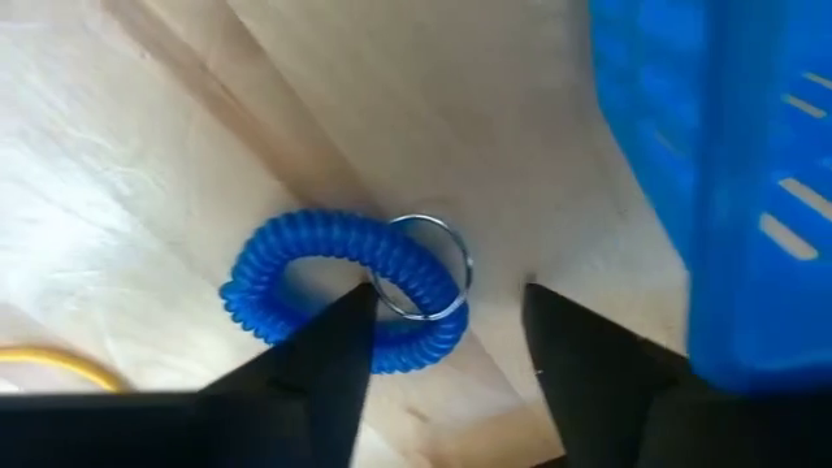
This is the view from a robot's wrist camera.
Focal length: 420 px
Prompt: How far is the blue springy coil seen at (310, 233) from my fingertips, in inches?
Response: ~1.7 inches

